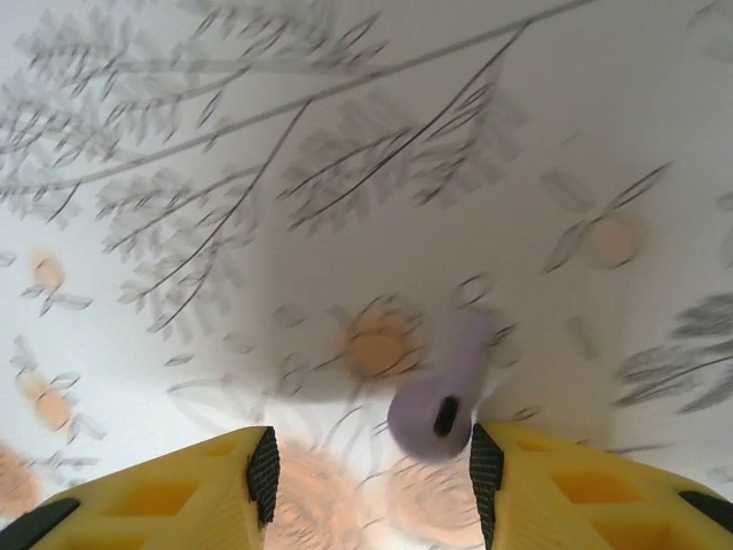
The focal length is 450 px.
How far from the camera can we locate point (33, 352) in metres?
0.125

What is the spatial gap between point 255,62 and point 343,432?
81 millimetres

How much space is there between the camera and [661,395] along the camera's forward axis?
0.081 metres

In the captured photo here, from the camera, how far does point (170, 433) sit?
0.388ft

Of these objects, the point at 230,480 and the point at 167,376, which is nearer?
the point at 230,480

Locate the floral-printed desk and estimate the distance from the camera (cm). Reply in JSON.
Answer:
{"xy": [172, 287], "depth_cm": 10.6}

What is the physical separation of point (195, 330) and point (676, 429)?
103 mm

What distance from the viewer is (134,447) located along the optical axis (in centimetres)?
12.4

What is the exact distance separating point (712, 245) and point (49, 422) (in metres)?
0.170

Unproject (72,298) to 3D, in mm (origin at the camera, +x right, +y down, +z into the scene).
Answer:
(-78, 6, 116)

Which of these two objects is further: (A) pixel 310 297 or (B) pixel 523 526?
(A) pixel 310 297

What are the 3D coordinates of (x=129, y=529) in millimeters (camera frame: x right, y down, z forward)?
(-31, 33, 57)

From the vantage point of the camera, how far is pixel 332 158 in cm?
8.7

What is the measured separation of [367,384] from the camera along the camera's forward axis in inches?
3.85

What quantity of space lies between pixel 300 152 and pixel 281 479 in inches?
3.13

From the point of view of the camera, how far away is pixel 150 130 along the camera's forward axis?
0.097 meters

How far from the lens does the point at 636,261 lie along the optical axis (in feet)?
0.251

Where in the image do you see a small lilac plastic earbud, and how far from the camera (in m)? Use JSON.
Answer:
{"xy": [441, 403], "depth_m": 0.094}

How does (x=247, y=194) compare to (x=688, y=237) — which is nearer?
(x=688, y=237)
